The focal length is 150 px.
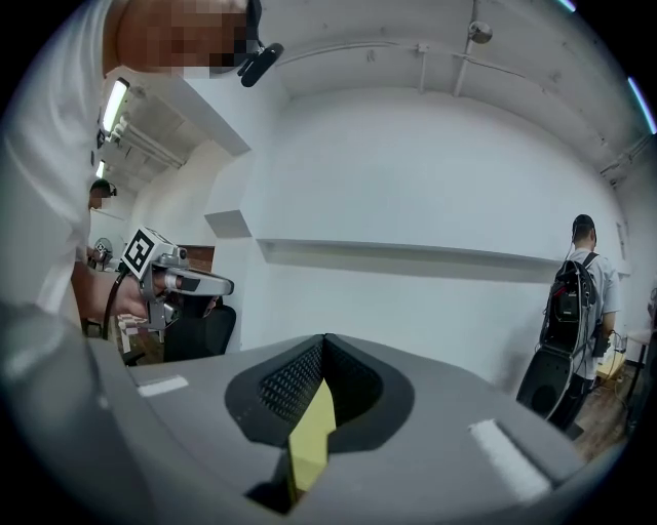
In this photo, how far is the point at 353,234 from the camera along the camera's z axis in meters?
0.84

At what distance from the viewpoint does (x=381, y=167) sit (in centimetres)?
86.5

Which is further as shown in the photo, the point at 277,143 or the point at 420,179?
the point at 277,143

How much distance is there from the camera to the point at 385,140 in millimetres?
889

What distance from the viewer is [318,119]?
42.35 inches

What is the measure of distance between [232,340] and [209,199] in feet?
3.50

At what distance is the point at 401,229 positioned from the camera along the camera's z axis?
0.78 metres

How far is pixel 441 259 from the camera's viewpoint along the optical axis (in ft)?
2.70

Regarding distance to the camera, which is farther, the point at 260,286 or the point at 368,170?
the point at 260,286

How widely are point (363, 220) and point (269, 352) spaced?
84.2 cm

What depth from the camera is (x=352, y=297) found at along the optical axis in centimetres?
94.1

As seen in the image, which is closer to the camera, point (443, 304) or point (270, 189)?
point (443, 304)

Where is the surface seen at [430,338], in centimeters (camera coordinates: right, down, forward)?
(61.8, 48.0, 76.6)

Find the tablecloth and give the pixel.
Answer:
(313, 436)

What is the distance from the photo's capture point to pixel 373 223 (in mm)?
826

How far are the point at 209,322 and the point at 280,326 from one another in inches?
19.01

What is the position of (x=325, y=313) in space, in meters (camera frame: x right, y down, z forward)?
(-0.012, 0.352, 0.969)

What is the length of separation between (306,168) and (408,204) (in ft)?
2.38

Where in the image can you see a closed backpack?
[580, 298]
